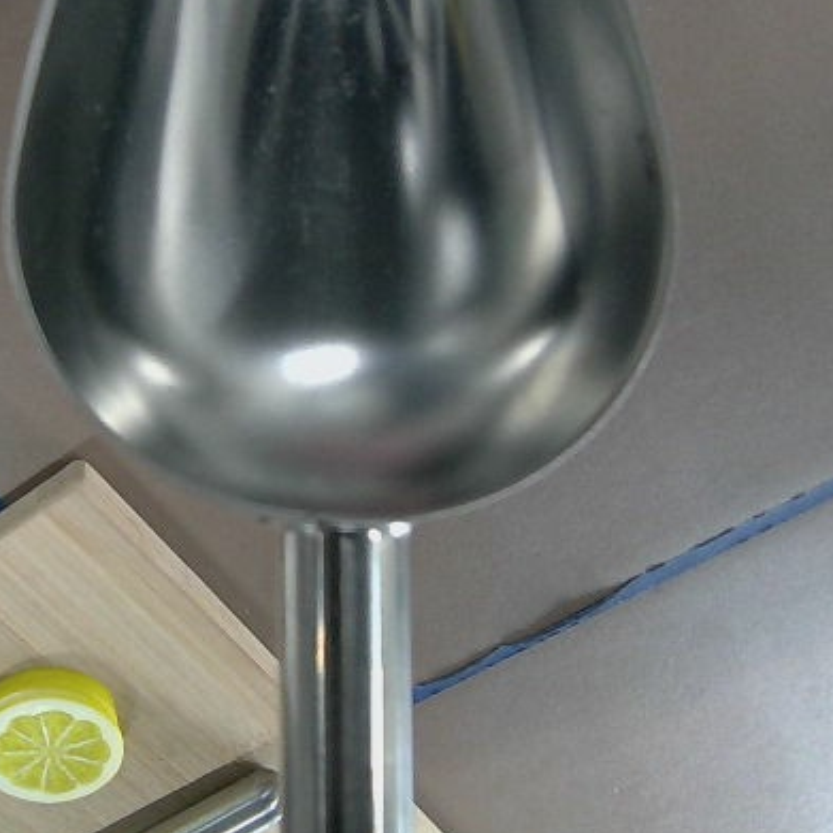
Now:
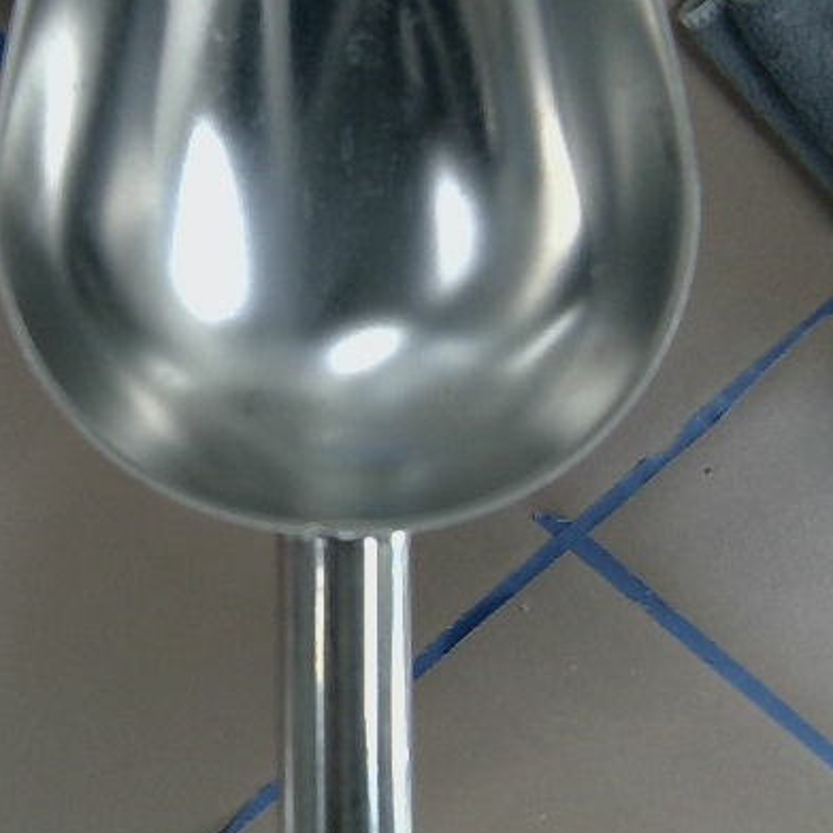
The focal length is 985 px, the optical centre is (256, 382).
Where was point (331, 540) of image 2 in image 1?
moved
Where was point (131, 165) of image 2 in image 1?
moved
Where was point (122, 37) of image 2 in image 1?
moved
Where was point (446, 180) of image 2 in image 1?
moved
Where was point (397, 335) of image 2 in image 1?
moved
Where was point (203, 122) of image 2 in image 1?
moved
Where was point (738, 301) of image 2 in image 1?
out of view
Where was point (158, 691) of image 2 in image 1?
[634, 422]
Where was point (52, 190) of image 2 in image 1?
moved
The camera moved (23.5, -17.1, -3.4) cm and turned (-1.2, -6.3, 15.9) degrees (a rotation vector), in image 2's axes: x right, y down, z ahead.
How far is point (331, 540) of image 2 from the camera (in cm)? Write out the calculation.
In image 1: it moved, so can't triangulate
Estimated depth ~ 12.1 cm
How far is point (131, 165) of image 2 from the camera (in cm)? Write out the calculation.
In image 1: it moved, so can't triangulate
Estimated depth ~ 11.2 cm
